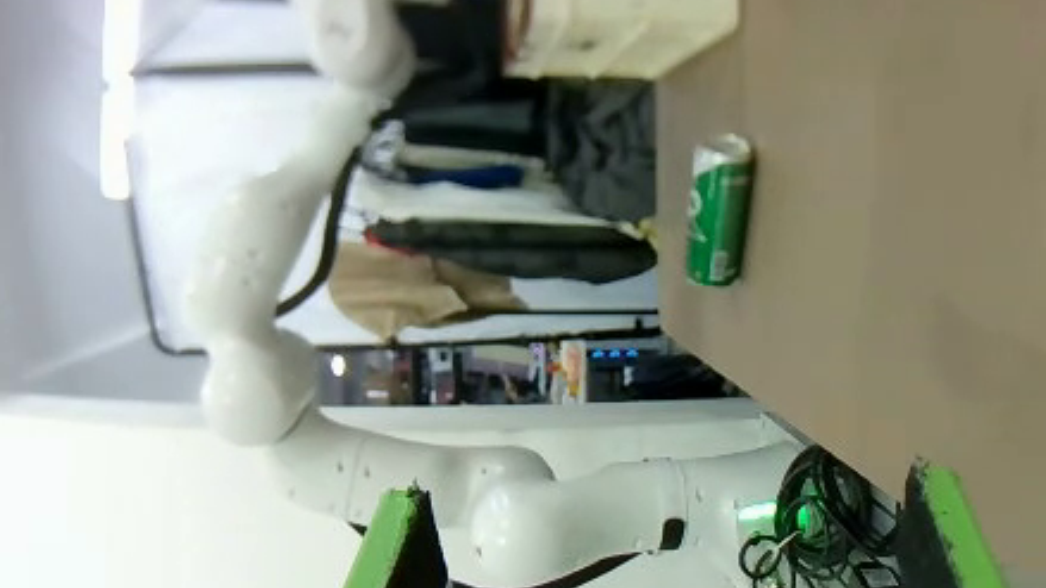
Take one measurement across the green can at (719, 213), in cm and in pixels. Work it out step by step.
Physical size ~ 13.9 cm
Endpoints: (717, 285), (722, 137)
Size in pixels = sqrt((722 - 717)**2 + (285 - 137)**2) = 148 px
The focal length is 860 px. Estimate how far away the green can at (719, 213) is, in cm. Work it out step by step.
Depth = focal length * physical size / size in pixels = 860 * 13.9 / 148 = 80.8 cm
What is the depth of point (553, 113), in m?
2.13
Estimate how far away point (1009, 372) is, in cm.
38.7
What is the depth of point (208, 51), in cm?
221.4
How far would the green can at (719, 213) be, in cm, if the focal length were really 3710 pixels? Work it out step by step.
Depth = focal length * physical size / size in pixels = 3710 * 13.9 / 148 = 348.4 cm
